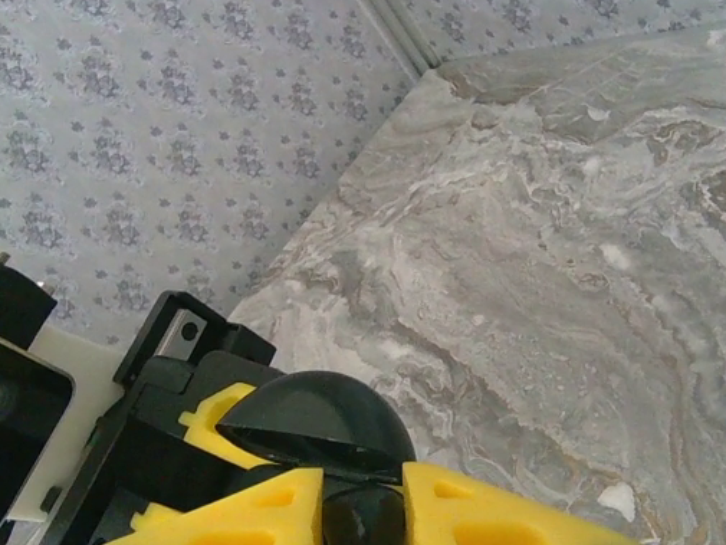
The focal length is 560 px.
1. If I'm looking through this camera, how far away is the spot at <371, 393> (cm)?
Around 11.2 cm.
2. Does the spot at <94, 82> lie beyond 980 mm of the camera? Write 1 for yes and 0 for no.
0
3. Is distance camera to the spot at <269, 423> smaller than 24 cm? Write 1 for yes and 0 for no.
1
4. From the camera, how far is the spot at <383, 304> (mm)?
Around 549 mm.
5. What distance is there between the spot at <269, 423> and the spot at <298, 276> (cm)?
Around 57.3 cm.
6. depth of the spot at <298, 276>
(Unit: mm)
Around 681 mm.
